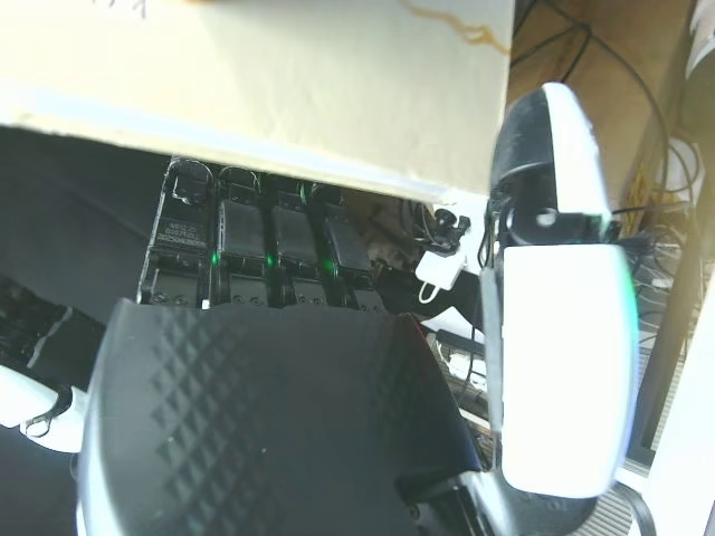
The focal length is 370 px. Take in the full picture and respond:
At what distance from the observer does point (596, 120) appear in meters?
0.52

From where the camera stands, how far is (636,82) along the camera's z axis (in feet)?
1.70

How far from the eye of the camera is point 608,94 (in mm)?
526

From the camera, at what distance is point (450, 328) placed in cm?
96.5

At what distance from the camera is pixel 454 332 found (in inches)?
38.20

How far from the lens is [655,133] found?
0.51m
